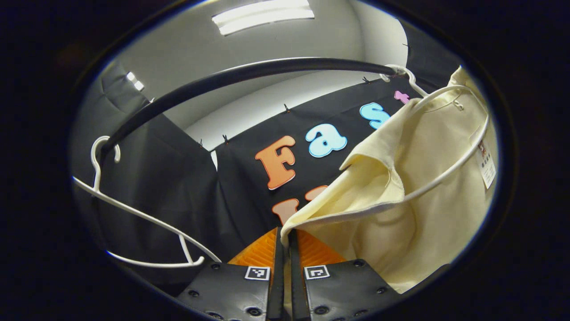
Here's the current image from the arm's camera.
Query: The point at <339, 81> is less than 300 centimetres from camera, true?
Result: yes
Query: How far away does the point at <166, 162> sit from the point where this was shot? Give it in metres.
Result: roughly 0.531 metres
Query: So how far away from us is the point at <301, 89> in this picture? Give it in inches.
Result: roughly 61.4 inches
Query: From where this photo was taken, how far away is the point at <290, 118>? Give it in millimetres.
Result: roughly 937 millimetres
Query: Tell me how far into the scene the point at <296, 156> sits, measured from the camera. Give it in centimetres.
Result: roughly 81.4 centimetres
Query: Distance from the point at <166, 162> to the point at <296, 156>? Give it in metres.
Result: roughly 0.716 metres
